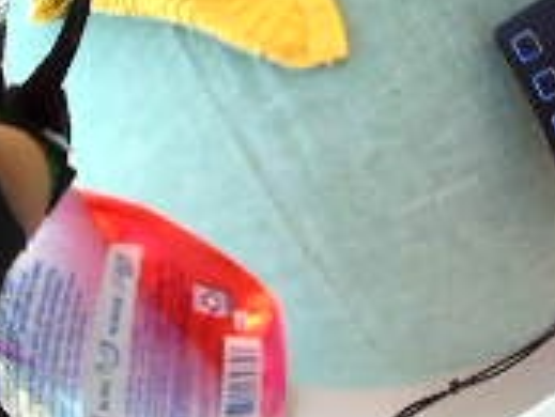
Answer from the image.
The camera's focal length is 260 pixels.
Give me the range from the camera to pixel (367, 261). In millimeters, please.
I'd say 154 millimeters.
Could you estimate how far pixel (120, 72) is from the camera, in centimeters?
15.3 centimeters.
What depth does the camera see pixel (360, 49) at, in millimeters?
Approximately 103 millimeters.
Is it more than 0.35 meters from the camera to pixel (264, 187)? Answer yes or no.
No
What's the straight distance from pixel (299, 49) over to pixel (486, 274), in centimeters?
About 17.5 centimeters apart.
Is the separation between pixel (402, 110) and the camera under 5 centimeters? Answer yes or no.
No
